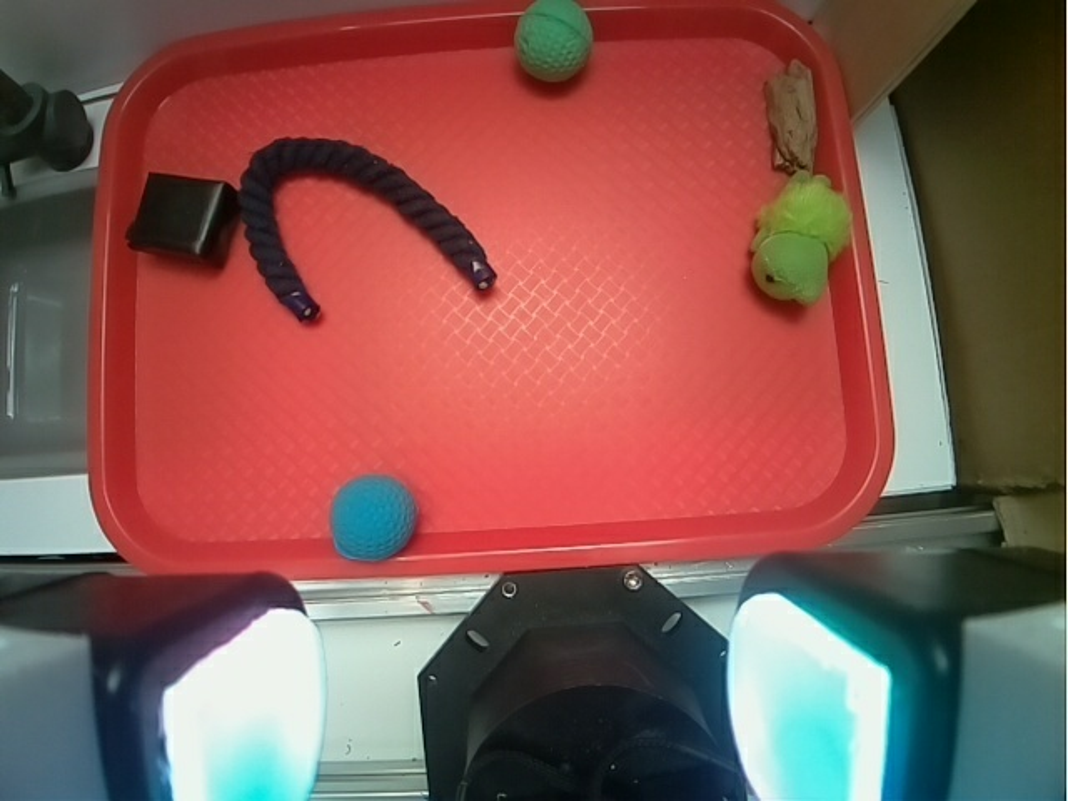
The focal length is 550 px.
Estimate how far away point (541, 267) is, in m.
0.287
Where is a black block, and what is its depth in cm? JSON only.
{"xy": [181, 219], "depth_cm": 27.6}
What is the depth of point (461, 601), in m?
0.275
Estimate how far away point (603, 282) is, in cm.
28.6
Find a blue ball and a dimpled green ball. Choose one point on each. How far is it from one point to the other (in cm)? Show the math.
Blue ball: pixel (371, 516), depth ≈ 25.3 cm
Dimpled green ball: pixel (551, 37), depth ≈ 27.1 cm
Gap in the image plane ≈ 25.3 cm
Depth gap = 27.1 - 25.3 = 1.8 cm
Total distance = sqrt(gap in the image plane^2 + depth gap^2) = sqrt(25.3^2 + 1.8^2) = 25.4 cm
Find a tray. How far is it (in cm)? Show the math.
Position in the image: (668, 434)
Opposite edges: (93, 310), (872, 262)
Apparent size = sqrt((872 - 93)^2 + (310 - 262)^2) = 780 px
True size ≈ 40.6 cm
Distance = focal length * true size / apparent size = 550 * 40.6 / 780 = 28.6 cm
